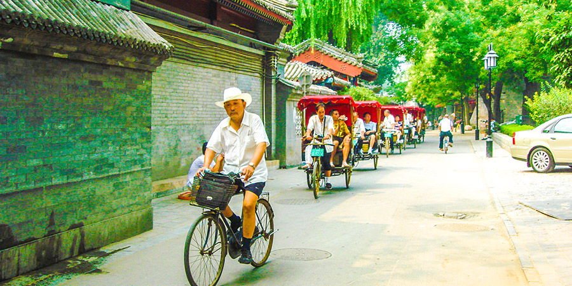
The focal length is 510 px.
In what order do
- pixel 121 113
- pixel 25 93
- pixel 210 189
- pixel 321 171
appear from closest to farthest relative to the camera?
pixel 210 189, pixel 25 93, pixel 121 113, pixel 321 171

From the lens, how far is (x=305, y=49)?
26531 millimetres

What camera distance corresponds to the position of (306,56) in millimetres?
27016

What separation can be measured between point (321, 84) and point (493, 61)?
25.7 ft

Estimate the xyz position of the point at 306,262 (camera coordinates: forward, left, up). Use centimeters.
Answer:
(573, -23, -136)

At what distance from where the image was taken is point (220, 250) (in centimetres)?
488

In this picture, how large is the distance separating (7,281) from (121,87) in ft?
9.51

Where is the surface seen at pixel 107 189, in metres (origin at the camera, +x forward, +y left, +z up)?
(6.68, 2.36, -0.61)

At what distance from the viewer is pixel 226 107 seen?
525cm

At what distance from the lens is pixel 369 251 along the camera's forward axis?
6.20 m

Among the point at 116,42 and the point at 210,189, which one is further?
the point at 116,42

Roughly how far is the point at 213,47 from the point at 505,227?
8.57m

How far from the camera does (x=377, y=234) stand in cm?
714

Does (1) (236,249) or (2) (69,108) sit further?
(2) (69,108)

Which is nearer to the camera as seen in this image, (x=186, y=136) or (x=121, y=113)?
(x=121, y=113)

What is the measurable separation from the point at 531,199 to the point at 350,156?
165 inches

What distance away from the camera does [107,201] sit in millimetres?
6660

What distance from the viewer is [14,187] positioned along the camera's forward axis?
5.33 meters

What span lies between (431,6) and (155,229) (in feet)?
95.5

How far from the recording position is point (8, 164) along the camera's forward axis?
5.29 metres

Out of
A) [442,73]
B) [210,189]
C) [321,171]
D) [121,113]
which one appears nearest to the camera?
[210,189]

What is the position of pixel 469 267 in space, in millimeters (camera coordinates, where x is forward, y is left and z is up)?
(5516, -2001, -1356)

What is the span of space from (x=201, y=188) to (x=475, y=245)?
3788 millimetres
